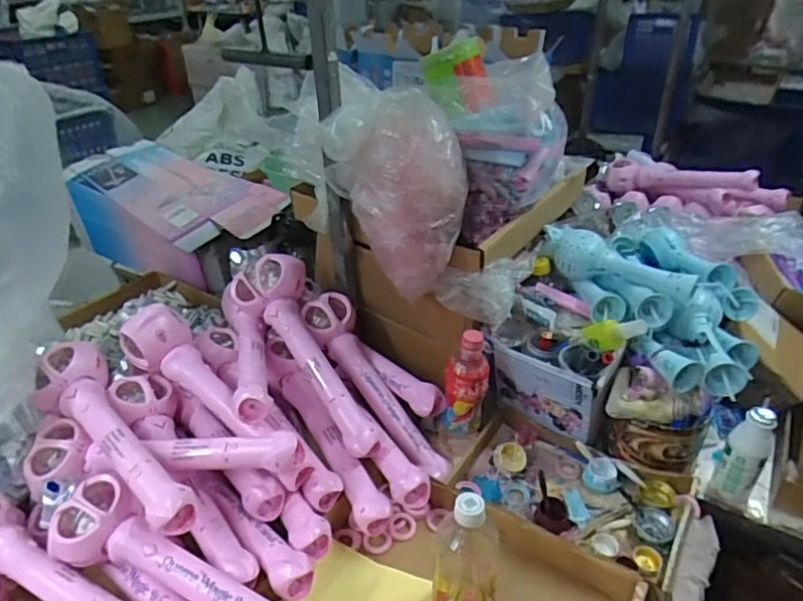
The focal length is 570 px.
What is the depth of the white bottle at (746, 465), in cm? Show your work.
Edges: (770, 408), (722, 502)
Physical span ≈ 14.2 cm
Apparent span = √((770 - 722)² + (502 - 408)²) = 106 px
Distance from the camera = focal length · physical span / apparent span = 570 · 14.2 / 106 = 76.4 cm
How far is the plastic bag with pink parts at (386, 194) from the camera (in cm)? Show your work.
Edges: (331, 113), (432, 288)
Physical span ≈ 27.8 cm
Apparent span = √((432 - 331)² + (288 - 113)²) = 202 px
Distance from the camera = focal length · physical span / apparent span = 570 · 27.8 / 202 = 78.4 cm
